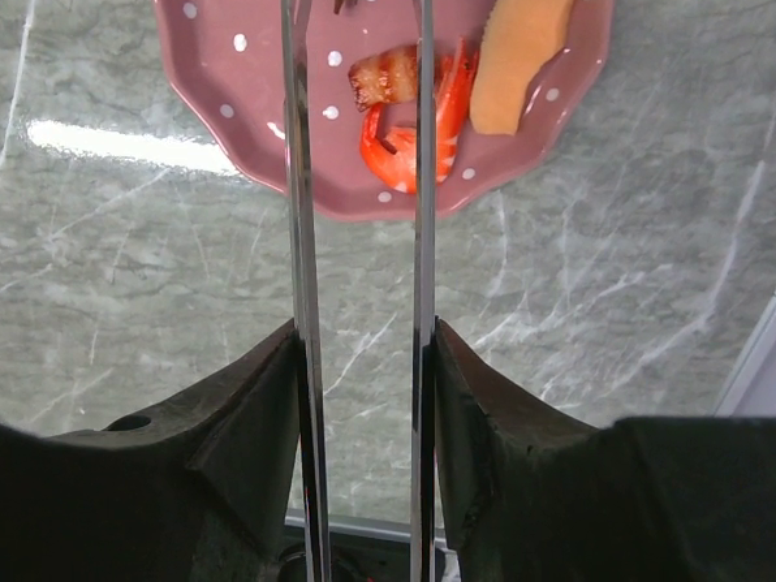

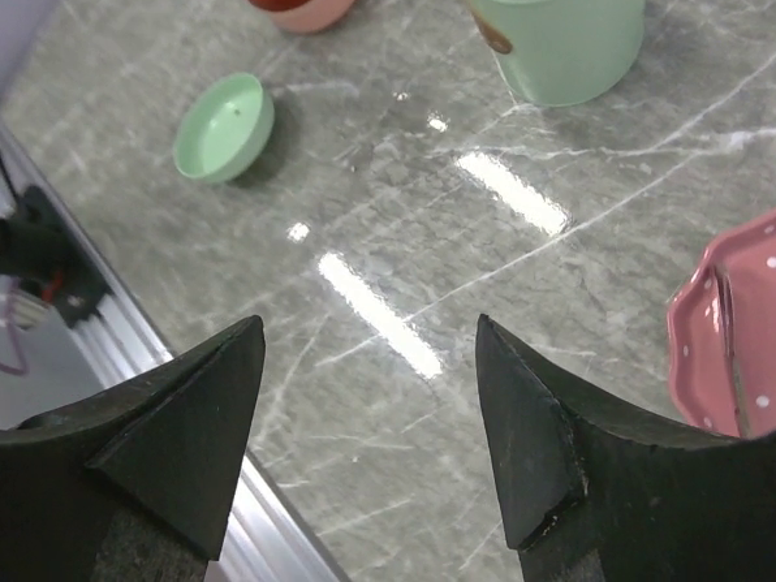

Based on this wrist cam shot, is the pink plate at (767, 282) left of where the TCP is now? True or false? False.
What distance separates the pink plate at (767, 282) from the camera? 31.1 centimeters.
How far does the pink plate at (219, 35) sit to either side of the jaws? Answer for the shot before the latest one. 7.2 centimeters to the left.
